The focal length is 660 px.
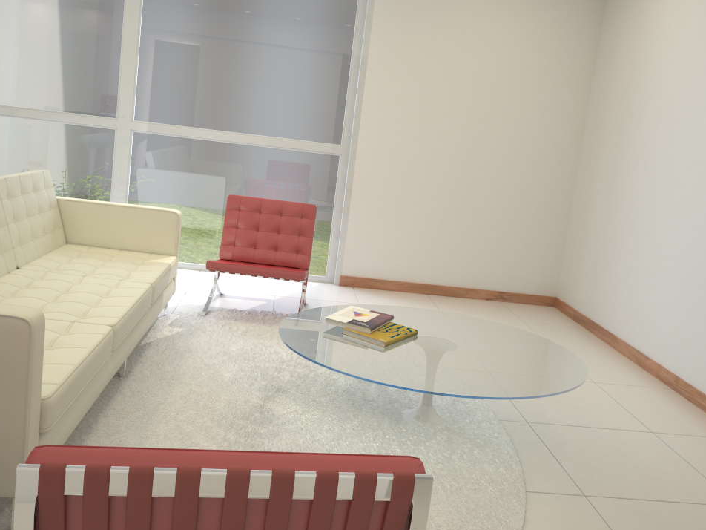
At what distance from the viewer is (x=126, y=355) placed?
3223 mm

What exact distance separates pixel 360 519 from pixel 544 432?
97.0 inches

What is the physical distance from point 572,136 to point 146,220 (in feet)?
12.6

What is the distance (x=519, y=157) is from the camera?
19.6ft

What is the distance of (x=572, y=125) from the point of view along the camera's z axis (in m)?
5.94

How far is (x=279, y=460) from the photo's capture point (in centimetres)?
118

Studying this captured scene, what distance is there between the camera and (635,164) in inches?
198

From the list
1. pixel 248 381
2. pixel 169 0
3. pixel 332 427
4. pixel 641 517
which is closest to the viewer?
pixel 641 517

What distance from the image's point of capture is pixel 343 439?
3072 millimetres

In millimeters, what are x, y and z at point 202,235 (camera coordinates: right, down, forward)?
(-1359, -266, 5926)

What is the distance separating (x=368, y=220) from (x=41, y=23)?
3279 millimetres

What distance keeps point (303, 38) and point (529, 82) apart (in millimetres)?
2056

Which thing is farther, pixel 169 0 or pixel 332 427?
pixel 169 0

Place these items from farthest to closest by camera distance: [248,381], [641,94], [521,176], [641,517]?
[521,176]
[641,94]
[248,381]
[641,517]

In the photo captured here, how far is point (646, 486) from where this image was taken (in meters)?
3.00

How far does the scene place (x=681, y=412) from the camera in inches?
156

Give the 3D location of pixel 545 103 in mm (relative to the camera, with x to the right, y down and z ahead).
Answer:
(1744, -1461, 5880)

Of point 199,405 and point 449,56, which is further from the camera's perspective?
point 449,56

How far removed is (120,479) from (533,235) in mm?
5466

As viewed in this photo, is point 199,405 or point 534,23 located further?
point 534,23

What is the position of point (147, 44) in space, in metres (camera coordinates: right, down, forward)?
(-1.78, -1.90, 5.54)

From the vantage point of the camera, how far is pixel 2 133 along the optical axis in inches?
220

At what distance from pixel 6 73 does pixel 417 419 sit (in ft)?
15.1
